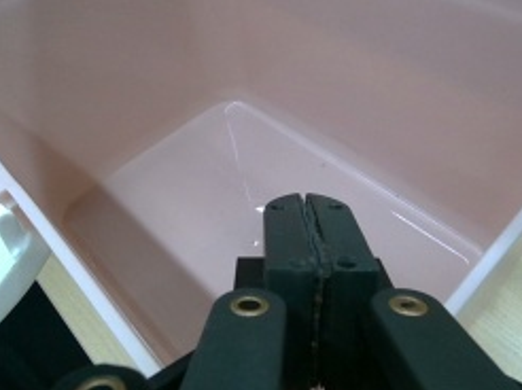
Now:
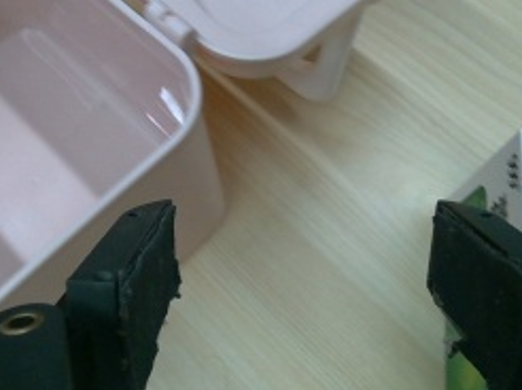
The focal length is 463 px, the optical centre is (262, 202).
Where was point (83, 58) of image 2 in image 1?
[299, 118]
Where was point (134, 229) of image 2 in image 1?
on the gripper
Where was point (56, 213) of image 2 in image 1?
hidden
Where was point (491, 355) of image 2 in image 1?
on the gripper
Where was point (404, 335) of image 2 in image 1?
out of view
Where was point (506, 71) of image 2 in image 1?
out of view
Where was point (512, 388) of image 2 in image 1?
on the gripper
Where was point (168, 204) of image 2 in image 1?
on the gripper
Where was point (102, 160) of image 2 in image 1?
hidden
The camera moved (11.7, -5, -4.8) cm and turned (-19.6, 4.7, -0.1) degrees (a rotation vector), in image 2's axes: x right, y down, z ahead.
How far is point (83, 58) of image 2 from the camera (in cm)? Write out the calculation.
Same point in image 1: (299, 118)
Lens distortion: small
Without the rotation = (299, 118) rotated by (19.6, -4.7, 0.1) degrees = (263, -63)
Shift in x = 263 - 83 = 180 px
Pixels from centre = 263 - 262 = 1 px
Depth = (focal length * move right - pixels from centre * move ahead) / shift = (463 * 11.7 - 1 * (-4.8)) / 180 = (5417.1 - (-4.8)) / 180 = 5421.9 / 180 = 30.1 cm
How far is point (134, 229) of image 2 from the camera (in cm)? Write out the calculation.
Same point in image 1: it moves with the camera, so can't triangulate
Depth ~ 8.7 cm
